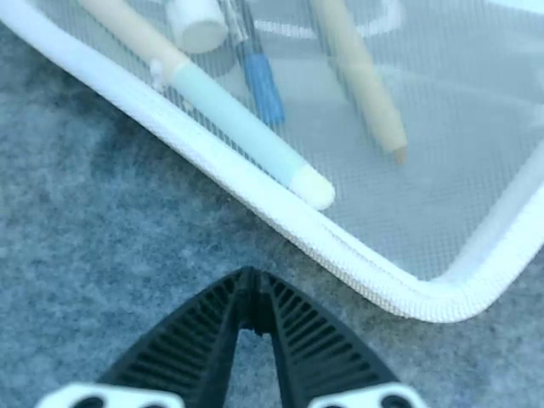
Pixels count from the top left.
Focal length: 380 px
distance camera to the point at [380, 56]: 0.150m
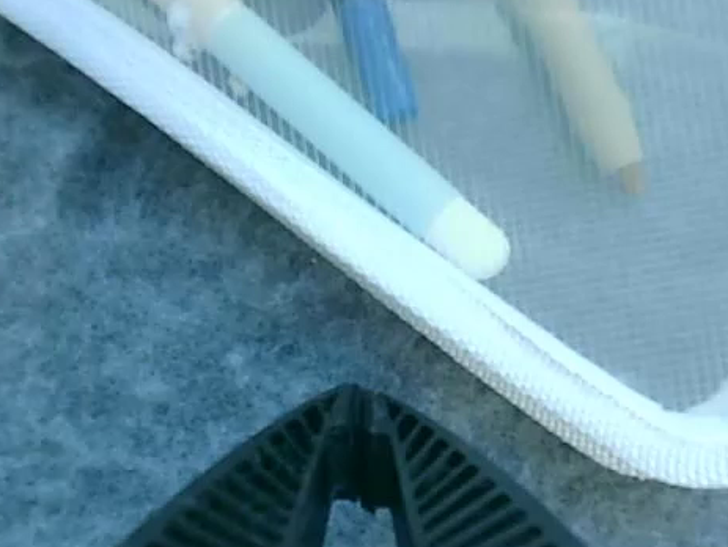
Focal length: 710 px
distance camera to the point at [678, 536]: 0.130m
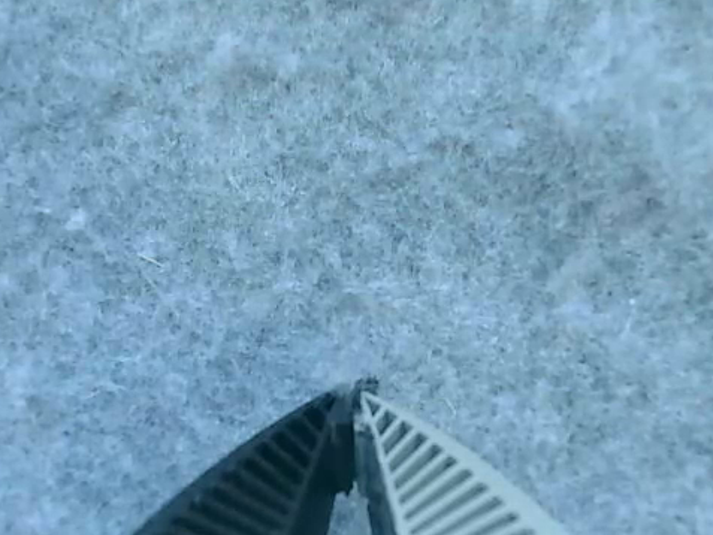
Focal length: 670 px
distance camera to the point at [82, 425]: 0.144m
